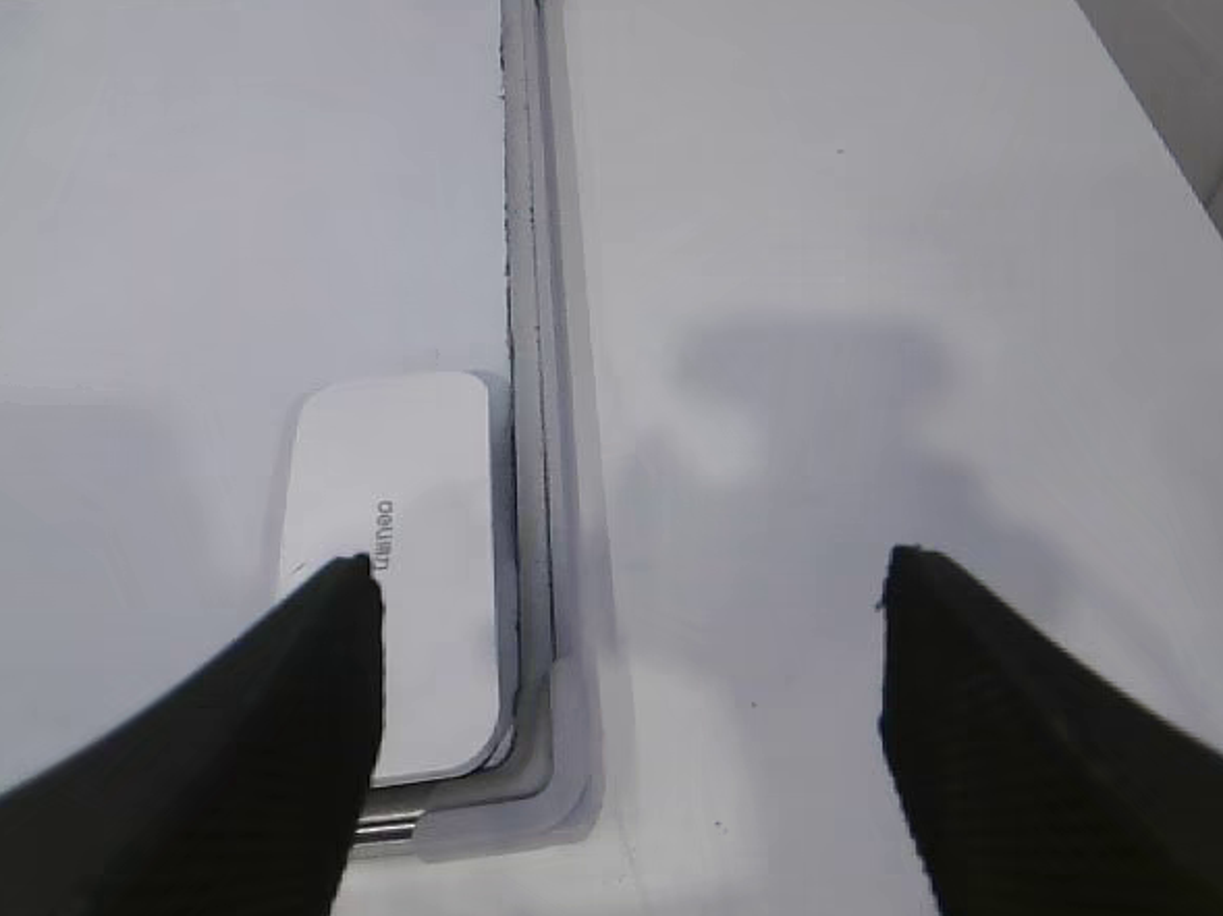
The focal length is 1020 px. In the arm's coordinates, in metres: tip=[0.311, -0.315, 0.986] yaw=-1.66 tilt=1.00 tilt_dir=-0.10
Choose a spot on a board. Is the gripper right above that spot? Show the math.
Board: at (366, 194)
Going straight down, the gripper lands at: (618, 879)
Gap right in the picture ≈ -0.105 m
Gap up in the picture ≈ 0.274 m
Picture right, in the arm's axes = (cos(yaw), sin(yaw)) = (cos(-1.66), sin(-1.66)) = (-0.089, -0.996)
Picture up, in the arm's axes = (-sin(yaw), cos(yaw)) = (0.996, -0.089)
Move = gap right × picture right + gap up × picture up = -0.105 × (-0.089, -0.996) + 0.274 × (0.996, -0.089) = (0.282, 0.080) m
Goal = tip + move = (0.311, -0.315) + (0.282, 0.080) = (0.593, -0.235) m
Length of the move = √(0.282² + 0.080²) = 0.293 m
Lined up (within 0.02 m)? 0.293 ≥ 0.02, so no
